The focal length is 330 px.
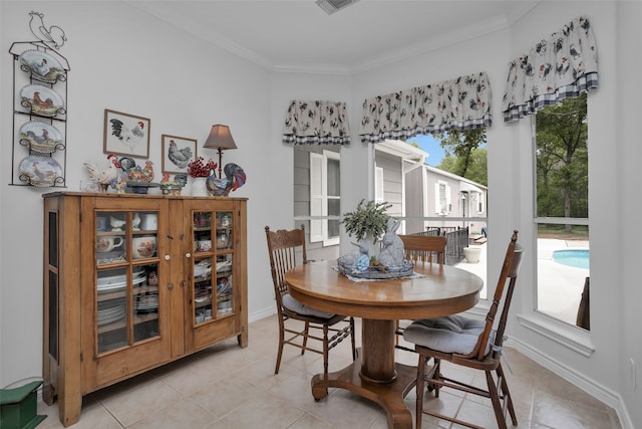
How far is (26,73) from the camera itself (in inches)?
82.5

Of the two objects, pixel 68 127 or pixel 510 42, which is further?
pixel 510 42

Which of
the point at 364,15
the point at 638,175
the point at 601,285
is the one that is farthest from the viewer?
the point at 364,15

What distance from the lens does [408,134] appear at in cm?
349

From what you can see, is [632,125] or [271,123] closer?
[632,125]

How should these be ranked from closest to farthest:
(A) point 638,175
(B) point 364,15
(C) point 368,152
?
(A) point 638,175 → (B) point 364,15 → (C) point 368,152

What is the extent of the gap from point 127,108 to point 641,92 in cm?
328

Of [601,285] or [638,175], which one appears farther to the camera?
[601,285]

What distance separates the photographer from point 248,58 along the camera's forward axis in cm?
360

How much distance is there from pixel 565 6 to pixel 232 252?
3.12m

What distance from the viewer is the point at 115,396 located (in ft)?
7.09

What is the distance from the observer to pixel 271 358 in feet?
8.89

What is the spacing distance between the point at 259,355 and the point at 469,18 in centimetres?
347

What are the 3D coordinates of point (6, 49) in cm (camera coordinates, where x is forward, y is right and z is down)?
(203, -192, -100)

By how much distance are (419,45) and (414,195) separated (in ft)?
5.12

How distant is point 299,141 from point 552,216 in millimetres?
2555

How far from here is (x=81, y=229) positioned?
1956 mm

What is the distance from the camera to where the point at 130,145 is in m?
2.60

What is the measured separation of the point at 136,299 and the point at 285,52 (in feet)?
9.24

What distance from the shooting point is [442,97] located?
328cm

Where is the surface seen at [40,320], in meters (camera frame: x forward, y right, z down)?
(2.15, -1.81, 0.69)

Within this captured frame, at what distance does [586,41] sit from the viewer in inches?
86.4

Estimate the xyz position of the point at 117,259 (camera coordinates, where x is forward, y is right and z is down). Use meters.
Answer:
(2.14, -1.31, 0.29)
